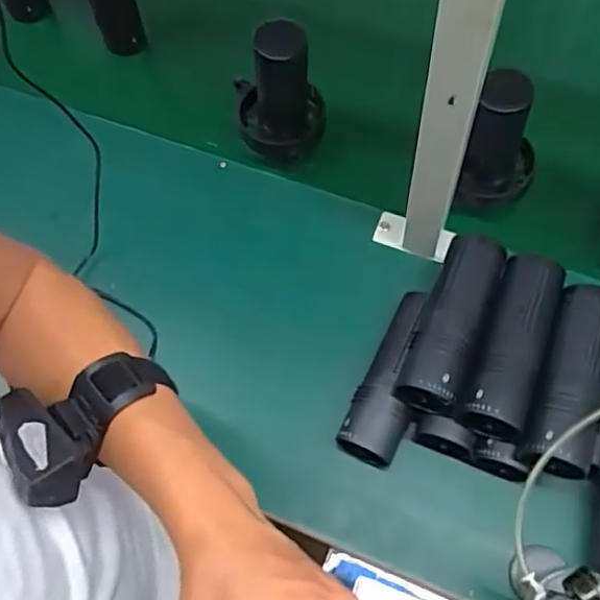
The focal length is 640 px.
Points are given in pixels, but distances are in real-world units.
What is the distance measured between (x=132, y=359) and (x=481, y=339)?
313 millimetres

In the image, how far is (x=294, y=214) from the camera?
74.2 centimetres

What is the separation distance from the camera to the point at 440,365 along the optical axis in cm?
54.2

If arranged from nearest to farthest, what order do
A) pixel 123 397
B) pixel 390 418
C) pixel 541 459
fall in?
1. pixel 123 397
2. pixel 541 459
3. pixel 390 418

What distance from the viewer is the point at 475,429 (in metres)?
0.566

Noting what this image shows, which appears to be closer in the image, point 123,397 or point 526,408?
point 123,397

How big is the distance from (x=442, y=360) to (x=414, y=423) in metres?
0.101

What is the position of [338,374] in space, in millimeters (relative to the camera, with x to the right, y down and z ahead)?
(41, 78, 678)

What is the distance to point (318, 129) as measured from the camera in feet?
2.326

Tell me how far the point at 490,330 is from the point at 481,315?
1.8 cm

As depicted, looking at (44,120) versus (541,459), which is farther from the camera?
(44,120)

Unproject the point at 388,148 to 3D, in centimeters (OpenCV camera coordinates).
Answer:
(11.2, -19.1, 80.9)

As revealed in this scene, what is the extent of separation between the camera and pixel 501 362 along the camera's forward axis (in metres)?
0.543

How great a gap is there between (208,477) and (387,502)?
1.115 feet

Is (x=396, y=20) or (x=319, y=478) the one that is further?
(x=396, y=20)

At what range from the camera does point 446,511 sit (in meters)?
0.603

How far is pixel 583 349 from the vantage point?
0.539m

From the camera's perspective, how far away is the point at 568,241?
73.0cm

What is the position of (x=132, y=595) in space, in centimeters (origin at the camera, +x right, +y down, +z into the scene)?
(-10.8, 19.1, 41.9)

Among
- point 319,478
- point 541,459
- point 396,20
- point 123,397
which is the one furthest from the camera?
point 396,20

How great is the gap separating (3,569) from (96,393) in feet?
0.310

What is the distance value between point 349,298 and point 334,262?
0.151 ft

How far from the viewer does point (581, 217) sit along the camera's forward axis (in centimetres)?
73.7
